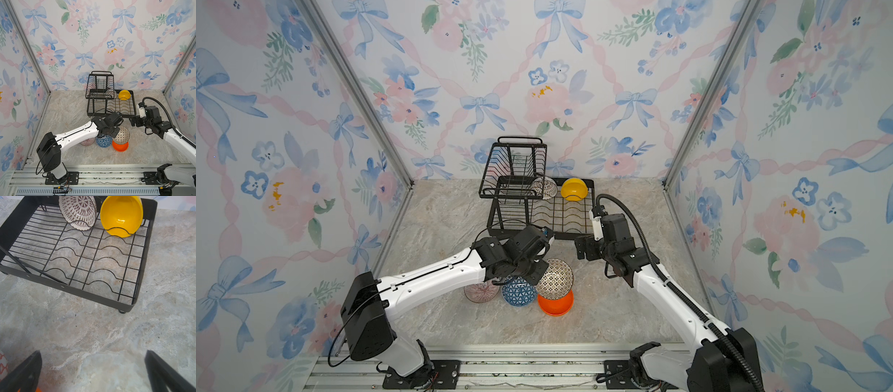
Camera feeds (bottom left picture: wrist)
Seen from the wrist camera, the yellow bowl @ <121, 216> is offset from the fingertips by 8 cm to the right.
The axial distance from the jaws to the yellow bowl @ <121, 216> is 31 cm.
